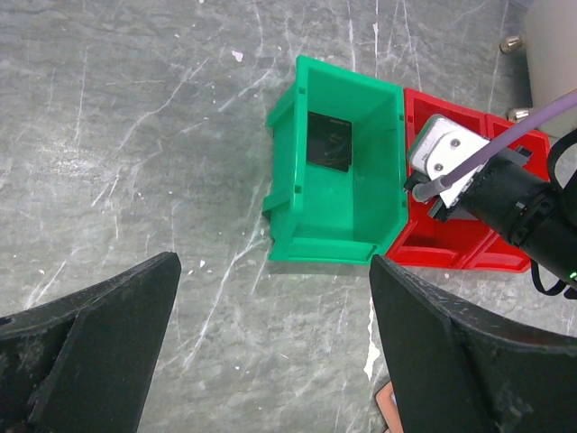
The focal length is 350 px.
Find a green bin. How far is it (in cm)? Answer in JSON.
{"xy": [341, 214], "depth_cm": 39.6}
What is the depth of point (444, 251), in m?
0.390
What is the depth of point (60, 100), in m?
0.301
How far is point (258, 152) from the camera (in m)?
0.369
